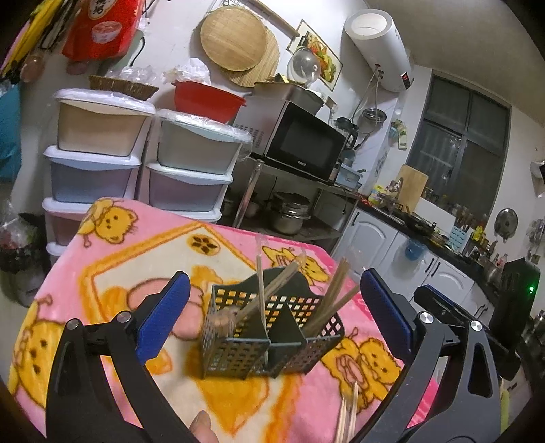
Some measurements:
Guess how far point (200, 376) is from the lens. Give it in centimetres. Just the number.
21.4

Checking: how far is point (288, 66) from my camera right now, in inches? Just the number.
41.6

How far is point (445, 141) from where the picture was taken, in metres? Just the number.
1.672

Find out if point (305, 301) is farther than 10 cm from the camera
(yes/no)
Yes.

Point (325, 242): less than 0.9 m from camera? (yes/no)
No.

